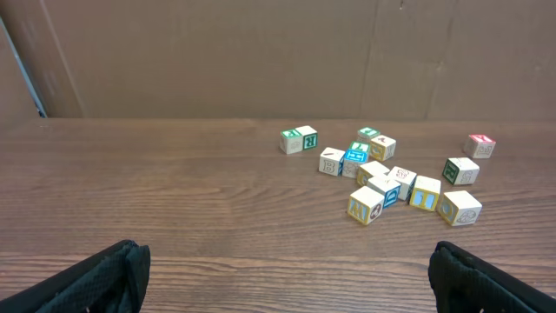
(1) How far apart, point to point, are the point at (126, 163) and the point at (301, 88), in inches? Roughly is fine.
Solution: 14
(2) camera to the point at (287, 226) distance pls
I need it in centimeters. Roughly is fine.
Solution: 34
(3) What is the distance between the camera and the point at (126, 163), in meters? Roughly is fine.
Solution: 0.46
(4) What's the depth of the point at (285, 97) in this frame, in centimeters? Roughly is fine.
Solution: 62
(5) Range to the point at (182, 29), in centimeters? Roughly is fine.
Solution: 56
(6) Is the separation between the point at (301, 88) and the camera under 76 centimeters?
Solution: Yes
